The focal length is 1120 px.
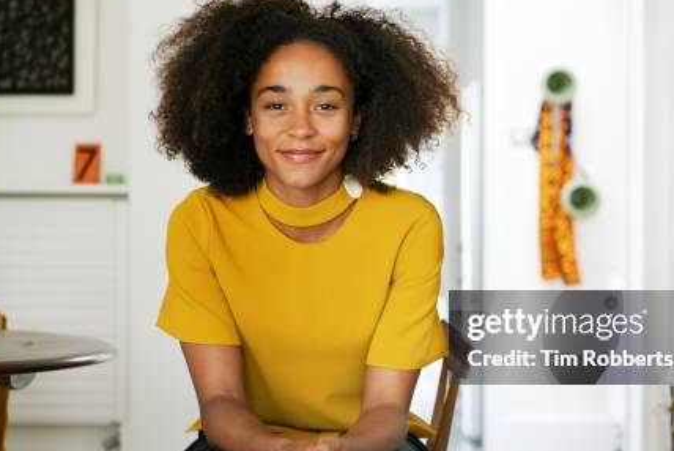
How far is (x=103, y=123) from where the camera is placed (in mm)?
4096

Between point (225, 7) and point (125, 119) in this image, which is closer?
point (225, 7)

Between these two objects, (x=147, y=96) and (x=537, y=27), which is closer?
(x=147, y=96)

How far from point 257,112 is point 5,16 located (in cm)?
259

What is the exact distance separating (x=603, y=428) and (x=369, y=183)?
3.63 m

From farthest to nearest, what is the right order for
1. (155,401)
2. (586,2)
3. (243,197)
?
(586,2)
(155,401)
(243,197)

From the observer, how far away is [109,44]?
162 inches

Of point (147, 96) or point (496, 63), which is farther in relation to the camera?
point (496, 63)

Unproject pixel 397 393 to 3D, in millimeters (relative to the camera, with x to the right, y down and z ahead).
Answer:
(92, 253, 1685)

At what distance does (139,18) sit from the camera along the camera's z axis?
145 inches

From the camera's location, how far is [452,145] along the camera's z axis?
662 cm

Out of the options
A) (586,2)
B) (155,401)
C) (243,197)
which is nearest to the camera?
(243,197)

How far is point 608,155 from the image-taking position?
513cm

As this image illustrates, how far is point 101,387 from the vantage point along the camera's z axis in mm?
3886

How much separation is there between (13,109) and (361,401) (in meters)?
2.69

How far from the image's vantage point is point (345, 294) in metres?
1.74

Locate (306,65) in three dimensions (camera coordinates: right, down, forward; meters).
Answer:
(-0.05, -0.25, 1.74)

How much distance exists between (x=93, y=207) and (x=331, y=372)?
234 centimetres

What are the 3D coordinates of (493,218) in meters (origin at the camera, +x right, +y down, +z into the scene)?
(0.73, -0.03, 5.20)

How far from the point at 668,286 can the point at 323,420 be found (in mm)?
1798

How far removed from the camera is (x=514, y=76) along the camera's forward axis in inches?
205

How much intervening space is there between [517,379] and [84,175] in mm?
2249

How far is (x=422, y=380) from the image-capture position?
9.14 m
